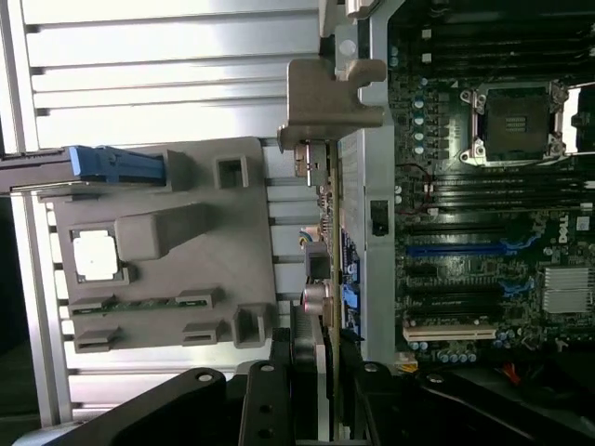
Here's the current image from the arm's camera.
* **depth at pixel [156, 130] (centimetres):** 36.7
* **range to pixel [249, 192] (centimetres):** 36.7
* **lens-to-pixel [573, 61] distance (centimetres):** 32.5
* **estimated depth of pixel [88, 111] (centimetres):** 36.8
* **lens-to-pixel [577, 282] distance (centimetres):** 34.7
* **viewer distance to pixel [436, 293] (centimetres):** 35.8
